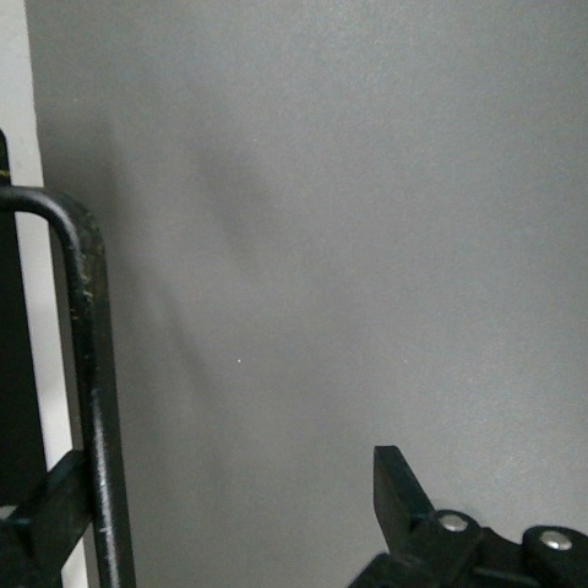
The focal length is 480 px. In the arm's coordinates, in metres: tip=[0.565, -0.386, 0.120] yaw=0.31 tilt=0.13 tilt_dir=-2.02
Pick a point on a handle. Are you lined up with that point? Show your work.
Handle: pixel (90, 366)
Where the gripper would land: (270, 361)
Error right in the picture ≈ -0.030 m
Error up in the picture ≈ 0.053 m
Picture right, in the arm's axes = (cos(yaw), sin(yaw)) = (cos(0.31), sin(0.31)) = (0.952, 0.305)
Picture up, in the arm's axes = (-sin(yaw), cos(yaw)) = (-0.305, 0.952)
Move = error right · picture right + error up · picture up = -0.030 · (0.952, 0.305) + 0.053 · (-0.305, 0.952) = (-0.045, 0.041) m
New position = tip + move = (0.565, -0.386) + (-0.045, 0.041) = (0.520, -0.345) m
Length of the move = √((-0.045)² + 0.041²) = 0.061 m
Lined up (within 0.02 m)? 0.061 ≥ 0.02, so no
